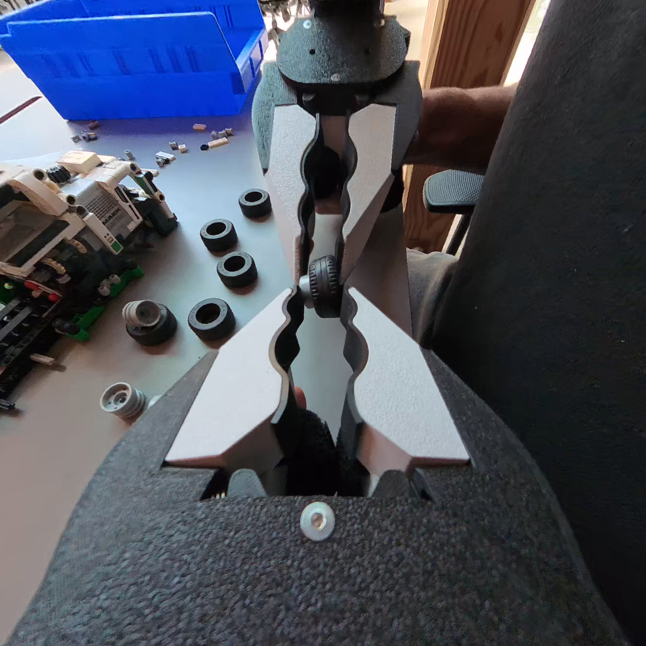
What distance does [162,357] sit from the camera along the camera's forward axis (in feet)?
0.649

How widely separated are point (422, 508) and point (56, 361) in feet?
0.830

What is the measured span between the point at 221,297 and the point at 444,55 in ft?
2.449

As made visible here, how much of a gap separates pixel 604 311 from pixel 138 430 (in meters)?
0.162

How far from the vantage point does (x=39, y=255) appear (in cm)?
17.5

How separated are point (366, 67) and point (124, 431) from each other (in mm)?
249

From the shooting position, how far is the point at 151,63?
355 mm

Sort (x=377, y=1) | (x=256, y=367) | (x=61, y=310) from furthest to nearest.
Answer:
(x=61, y=310) > (x=377, y=1) > (x=256, y=367)

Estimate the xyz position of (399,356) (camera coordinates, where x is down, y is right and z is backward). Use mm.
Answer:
(11, 25, -93)

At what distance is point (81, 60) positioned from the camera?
0.354 metres

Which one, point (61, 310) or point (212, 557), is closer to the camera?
point (212, 557)

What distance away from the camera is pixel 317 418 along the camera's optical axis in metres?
0.163

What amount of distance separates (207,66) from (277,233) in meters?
0.271

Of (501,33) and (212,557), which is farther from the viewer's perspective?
(501,33)

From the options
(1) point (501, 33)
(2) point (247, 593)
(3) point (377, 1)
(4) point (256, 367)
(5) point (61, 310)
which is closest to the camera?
(2) point (247, 593)

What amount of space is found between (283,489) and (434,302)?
31.8 cm

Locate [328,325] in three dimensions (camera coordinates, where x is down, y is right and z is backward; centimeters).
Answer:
(0.2, 0.4, -20.6)

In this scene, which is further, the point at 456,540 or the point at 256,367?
the point at 256,367

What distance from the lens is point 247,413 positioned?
7.4cm

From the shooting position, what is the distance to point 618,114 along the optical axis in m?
0.104

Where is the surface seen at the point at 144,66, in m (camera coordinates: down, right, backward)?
(-0.320, -0.223, -0.357)

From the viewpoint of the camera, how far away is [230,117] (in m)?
0.403

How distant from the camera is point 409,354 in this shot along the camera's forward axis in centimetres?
9.4
